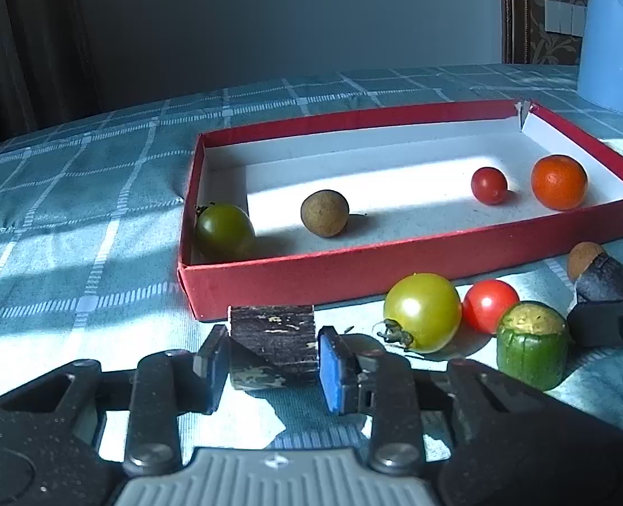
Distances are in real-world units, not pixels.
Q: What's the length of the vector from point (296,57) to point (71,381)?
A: ~116.5 centimeters
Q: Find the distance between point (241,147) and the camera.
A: ~34.1 centimeters
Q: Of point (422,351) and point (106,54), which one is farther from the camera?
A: Point (106,54)
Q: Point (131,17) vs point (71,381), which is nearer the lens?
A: Point (71,381)
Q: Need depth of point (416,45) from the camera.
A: ~104.4 centimeters
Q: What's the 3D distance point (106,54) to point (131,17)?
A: ~14.8 centimeters
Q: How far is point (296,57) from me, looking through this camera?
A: ~109.3 centimeters
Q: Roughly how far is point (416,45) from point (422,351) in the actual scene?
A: ~109.5 centimeters
